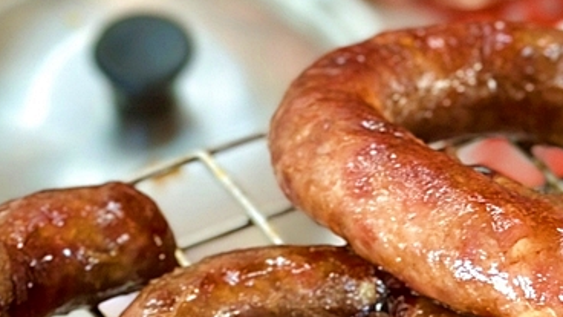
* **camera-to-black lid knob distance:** 27.6 inches
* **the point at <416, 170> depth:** 20.1 inches
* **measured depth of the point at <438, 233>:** 19.9 inches
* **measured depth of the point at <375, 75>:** 21.3 inches
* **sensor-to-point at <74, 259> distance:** 21.0 inches
